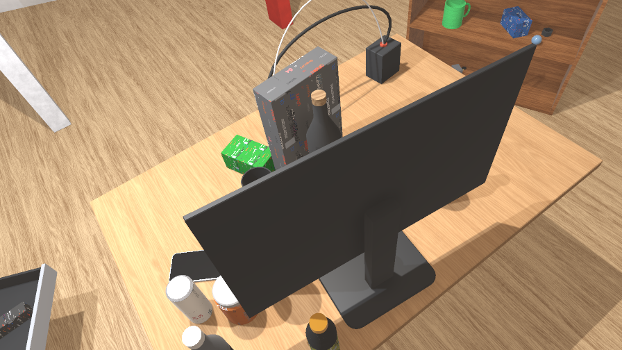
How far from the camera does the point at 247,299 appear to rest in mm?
680

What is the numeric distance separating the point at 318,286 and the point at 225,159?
0.422 meters

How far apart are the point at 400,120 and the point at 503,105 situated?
22.5 cm

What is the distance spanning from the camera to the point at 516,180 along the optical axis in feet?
3.293

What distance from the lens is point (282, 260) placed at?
25.52 inches

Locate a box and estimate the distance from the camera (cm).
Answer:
(295, 103), 88.5 cm

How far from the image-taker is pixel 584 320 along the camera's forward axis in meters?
1.400

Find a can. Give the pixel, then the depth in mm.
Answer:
(189,298), 781 mm

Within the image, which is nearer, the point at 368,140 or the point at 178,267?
the point at 368,140

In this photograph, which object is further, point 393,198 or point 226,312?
point 226,312

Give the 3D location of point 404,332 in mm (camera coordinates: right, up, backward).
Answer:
(324, -548, -1437)

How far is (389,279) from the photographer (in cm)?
87.7

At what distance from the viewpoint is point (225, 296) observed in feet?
2.578

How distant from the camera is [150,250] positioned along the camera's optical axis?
3.264 ft

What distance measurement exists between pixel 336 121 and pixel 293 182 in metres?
0.536

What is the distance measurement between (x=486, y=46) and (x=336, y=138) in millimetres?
1619

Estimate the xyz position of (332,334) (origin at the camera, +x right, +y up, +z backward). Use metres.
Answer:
(0.036, -0.270, -0.702)

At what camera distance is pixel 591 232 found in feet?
5.211

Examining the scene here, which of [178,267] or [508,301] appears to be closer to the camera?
[178,267]

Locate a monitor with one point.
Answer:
(359, 200)
